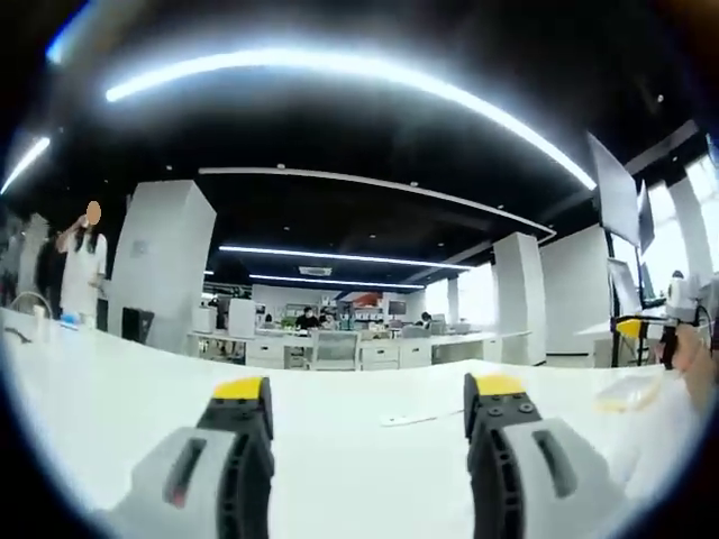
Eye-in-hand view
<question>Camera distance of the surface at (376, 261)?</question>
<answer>It's about 524.1 centimetres away.</answer>
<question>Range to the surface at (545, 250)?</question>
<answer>Its depth is about 403.2 centimetres.</answer>
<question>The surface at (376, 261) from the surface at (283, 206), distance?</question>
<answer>Looks like 255.6 centimetres.</answer>
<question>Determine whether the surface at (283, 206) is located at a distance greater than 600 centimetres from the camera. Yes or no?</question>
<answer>No.</answer>
